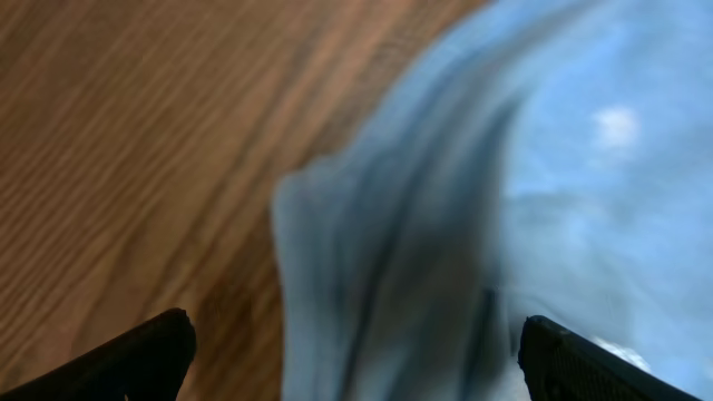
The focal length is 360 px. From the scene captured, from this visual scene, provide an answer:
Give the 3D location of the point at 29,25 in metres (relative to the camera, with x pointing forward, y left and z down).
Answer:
(0.146, 0.134, -0.072)

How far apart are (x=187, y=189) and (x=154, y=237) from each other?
0.024 m

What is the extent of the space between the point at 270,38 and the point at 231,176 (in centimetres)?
5.4

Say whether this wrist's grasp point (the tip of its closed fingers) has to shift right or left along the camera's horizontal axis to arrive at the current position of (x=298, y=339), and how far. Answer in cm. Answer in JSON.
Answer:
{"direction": "left", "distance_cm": 2.2}

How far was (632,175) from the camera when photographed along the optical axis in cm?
12.1

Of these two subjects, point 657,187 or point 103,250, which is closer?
point 657,187

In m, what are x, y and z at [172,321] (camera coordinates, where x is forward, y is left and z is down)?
(0.086, 0.044, 0.029)

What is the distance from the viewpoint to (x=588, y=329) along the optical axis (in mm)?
124

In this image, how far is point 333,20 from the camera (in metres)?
0.132

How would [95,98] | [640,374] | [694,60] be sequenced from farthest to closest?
1. [95,98]
2. [694,60]
3. [640,374]

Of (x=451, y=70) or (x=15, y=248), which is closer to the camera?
(x=451, y=70)

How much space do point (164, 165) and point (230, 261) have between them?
1.81 inches

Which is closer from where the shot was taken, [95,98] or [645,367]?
[645,367]

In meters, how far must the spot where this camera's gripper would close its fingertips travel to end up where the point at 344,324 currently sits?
0.043

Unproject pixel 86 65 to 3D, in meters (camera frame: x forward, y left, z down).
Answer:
(0.144, 0.110, -0.055)

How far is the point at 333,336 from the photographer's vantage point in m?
0.137

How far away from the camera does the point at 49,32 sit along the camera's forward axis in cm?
14.6

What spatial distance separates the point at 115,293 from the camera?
0.147 metres

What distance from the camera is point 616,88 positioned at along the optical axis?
0.121 m

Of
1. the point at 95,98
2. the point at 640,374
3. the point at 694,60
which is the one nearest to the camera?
the point at 640,374

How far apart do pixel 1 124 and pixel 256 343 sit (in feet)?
0.462

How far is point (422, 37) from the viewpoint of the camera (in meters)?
0.128

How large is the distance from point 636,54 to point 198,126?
0.158 meters

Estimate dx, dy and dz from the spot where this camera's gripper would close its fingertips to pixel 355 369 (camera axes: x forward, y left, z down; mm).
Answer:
(41, 0, 29)

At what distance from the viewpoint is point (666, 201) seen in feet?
0.396

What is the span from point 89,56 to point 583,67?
0.186m

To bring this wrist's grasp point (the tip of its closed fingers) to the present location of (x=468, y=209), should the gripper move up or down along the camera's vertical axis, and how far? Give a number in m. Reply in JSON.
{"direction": "up", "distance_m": 0.031}
